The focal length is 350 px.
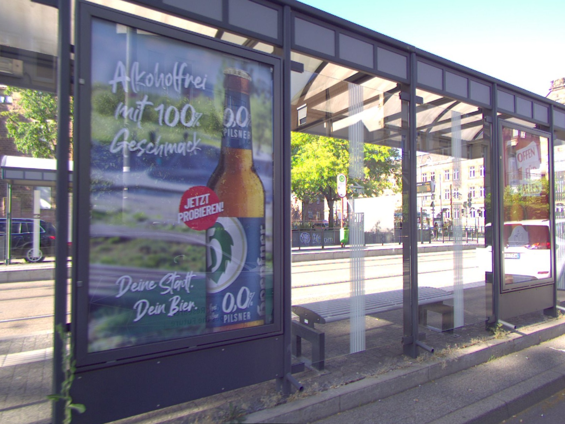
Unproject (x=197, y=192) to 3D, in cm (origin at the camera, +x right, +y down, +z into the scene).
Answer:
(-54, -12, 217)

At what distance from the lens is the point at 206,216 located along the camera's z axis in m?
2.19

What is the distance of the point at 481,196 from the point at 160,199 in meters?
3.51

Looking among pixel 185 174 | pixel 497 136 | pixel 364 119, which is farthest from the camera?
pixel 497 136

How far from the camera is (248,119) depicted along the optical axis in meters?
2.34

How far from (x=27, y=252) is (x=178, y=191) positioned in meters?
13.6

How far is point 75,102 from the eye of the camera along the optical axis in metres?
1.75

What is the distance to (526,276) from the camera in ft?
14.4

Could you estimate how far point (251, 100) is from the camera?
2.35m

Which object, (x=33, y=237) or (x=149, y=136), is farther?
(x=33, y=237)

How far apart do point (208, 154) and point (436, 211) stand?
219 ft

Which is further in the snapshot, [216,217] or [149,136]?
[216,217]

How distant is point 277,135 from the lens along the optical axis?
2.40 m

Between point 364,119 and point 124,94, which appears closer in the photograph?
point 124,94

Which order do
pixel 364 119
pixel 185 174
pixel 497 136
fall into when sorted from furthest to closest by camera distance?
1. pixel 497 136
2. pixel 364 119
3. pixel 185 174

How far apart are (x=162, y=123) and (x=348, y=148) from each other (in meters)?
1.48

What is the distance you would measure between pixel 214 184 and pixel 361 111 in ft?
4.53

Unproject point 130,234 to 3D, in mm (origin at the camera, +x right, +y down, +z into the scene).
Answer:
(-857, 122, 1906)

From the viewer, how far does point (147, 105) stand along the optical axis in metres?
1.99

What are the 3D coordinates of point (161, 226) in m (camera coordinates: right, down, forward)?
(-0.72, 0.08, 2.03)

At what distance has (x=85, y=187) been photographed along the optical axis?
70.5 inches

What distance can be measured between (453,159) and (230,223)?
2.50 metres

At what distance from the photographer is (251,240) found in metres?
2.33
